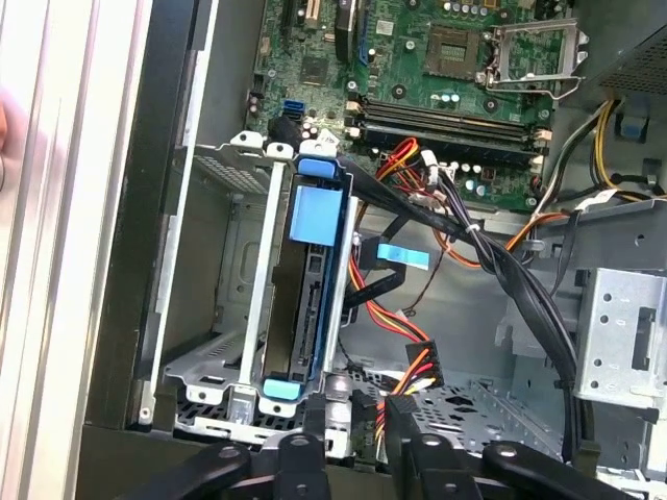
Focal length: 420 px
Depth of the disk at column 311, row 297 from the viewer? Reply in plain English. From the lens, the disk at column 311, row 297 is about 19.9 centimeters away.
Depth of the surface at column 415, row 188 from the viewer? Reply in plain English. From the lens, the surface at column 415, row 188 is about 28.8 centimeters away.
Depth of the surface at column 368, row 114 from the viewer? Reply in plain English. From the lens, the surface at column 368, row 114 is about 32.7 centimeters away.
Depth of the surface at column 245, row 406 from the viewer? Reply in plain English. From the lens, the surface at column 245, row 406 is about 19.6 centimeters away.
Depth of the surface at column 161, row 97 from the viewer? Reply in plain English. From the lens, the surface at column 161, row 97 is about 18.1 centimeters away.
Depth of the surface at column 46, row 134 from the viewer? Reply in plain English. From the lens, the surface at column 46, row 134 is about 36.4 centimeters away.
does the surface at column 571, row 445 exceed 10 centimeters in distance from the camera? yes
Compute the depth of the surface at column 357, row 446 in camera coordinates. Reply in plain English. The camera's distance to the surface at column 357, row 446 comes out to 18.1 centimeters.
